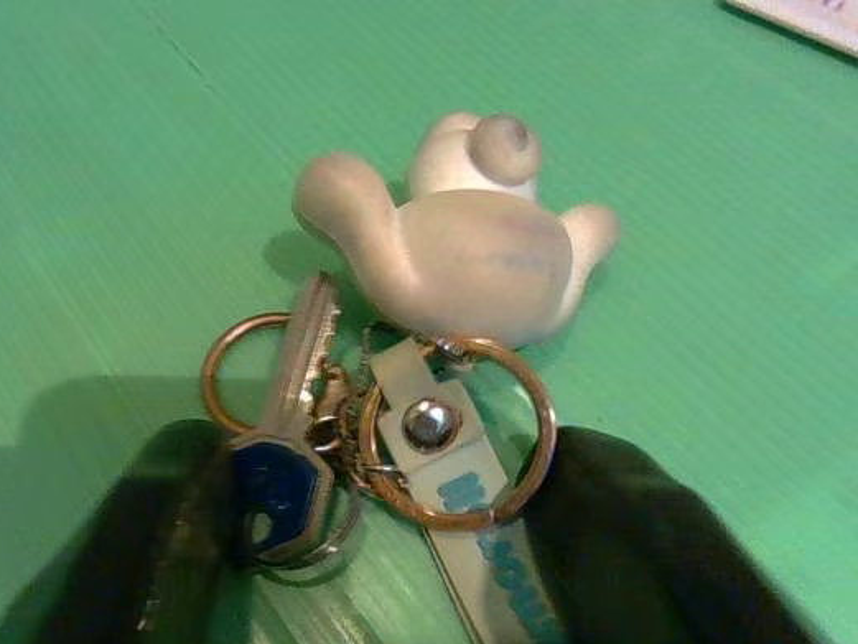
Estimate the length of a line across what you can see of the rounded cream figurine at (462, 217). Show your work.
Actual size ~ 3.5 cm
Opposite edges: (375, 305), (538, 142)
Apparent size = sqrt((538 - 375)**2 + (305 - 142)**2) = 231 px
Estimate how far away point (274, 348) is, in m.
0.111
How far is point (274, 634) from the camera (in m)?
0.096
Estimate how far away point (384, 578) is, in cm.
9.8
